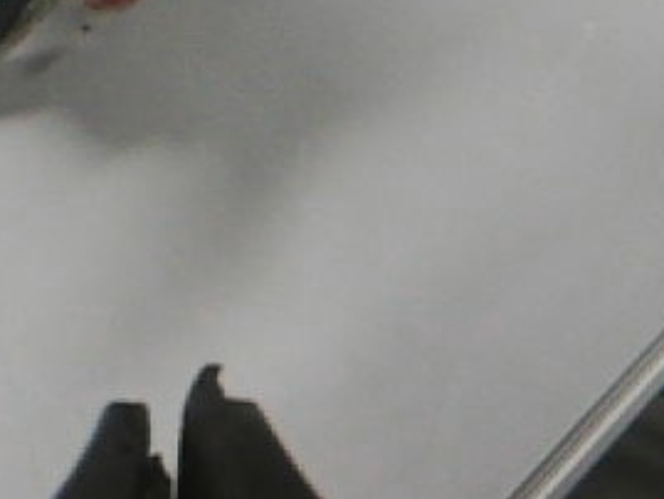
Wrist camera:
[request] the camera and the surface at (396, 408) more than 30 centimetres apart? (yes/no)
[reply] yes
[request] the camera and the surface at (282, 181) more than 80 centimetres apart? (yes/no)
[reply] no
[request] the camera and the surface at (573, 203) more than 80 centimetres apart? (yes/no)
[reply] no
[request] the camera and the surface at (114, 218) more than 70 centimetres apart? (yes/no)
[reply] no
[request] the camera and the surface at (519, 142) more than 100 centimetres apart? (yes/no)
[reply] no
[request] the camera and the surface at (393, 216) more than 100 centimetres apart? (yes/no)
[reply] no
